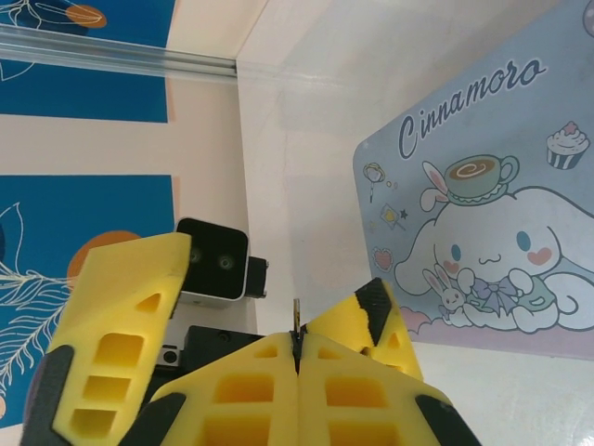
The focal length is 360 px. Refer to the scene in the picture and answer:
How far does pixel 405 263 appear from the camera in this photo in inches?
8.35

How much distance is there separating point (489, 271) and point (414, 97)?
185mm

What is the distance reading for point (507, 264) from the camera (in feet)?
0.51

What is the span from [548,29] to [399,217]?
4.35 inches

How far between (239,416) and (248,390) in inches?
0.57

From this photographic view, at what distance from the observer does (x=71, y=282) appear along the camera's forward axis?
2.085ft

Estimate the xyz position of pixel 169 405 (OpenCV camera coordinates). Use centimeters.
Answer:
(-2.1, 3.1, 6.0)

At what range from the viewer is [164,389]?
0.07m

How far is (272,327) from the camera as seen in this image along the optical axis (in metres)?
0.61

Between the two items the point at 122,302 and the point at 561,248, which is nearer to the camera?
the point at 122,302

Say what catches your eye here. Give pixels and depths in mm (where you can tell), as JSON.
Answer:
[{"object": "key", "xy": [296, 312]}, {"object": "cartoon-printed tin lid", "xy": [483, 214], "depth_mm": 164}]

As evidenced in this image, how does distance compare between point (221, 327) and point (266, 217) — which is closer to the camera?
point (221, 327)

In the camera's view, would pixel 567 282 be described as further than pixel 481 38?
No

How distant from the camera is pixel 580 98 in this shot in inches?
4.99

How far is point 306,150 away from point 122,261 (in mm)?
396

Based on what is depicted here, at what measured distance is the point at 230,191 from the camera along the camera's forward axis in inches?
30.46

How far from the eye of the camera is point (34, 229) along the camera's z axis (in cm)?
62.1

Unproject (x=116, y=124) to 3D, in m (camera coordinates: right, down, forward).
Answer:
(-0.341, -0.186, 0.695)
